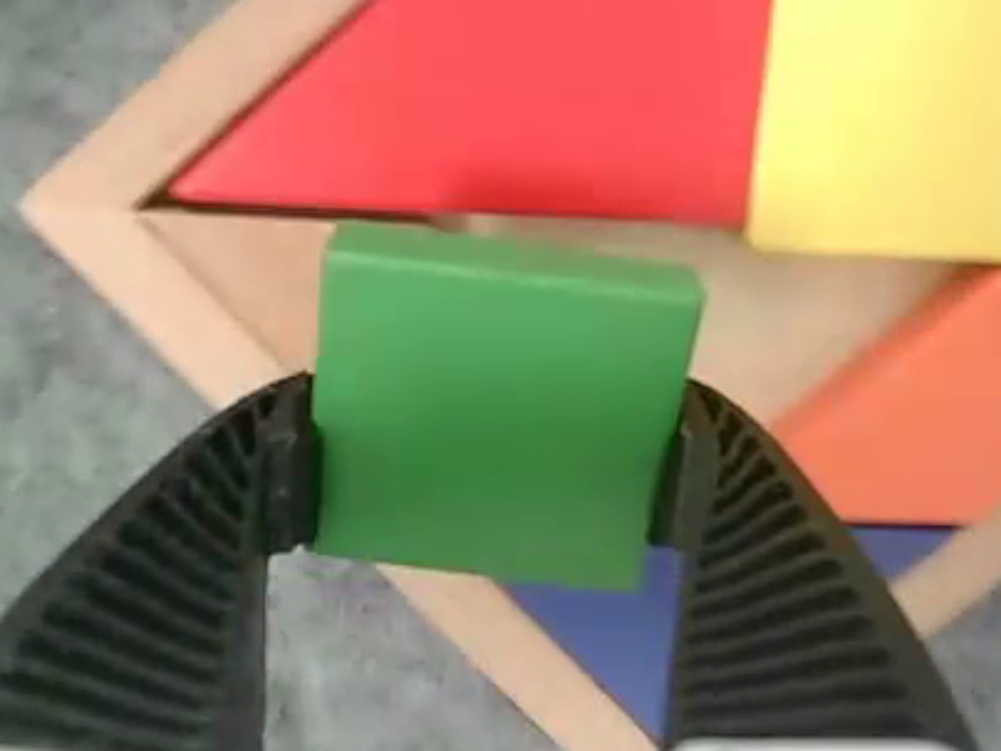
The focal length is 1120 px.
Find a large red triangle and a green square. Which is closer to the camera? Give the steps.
Large red triangle: pixel (561, 63), depth: about 14.0 cm
Green square: pixel (501, 380), depth: about 11.4 cm
Comparison: 11.4 < 14.0
Closer to the camera: green square
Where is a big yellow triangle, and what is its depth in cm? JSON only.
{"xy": [962, 107], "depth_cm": 14.2}
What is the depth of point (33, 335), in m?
0.152
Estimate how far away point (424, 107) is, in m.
0.141
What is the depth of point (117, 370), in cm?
15.4
